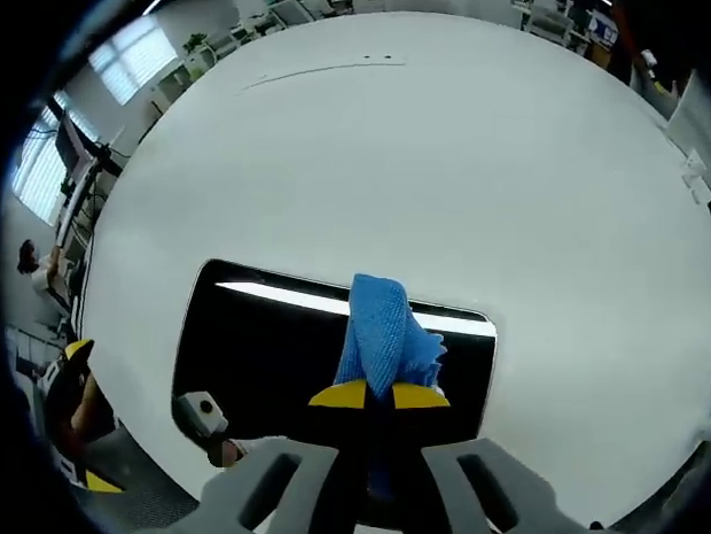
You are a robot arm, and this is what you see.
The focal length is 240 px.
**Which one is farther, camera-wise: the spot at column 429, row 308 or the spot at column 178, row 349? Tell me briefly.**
Looks like the spot at column 178, row 349.

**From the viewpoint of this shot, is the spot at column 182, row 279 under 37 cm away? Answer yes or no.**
yes

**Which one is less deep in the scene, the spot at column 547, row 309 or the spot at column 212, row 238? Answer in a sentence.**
The spot at column 547, row 309 is in front.

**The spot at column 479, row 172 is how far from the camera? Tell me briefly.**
17.2 cm or so.

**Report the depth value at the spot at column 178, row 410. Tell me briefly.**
13.7 cm from the camera.

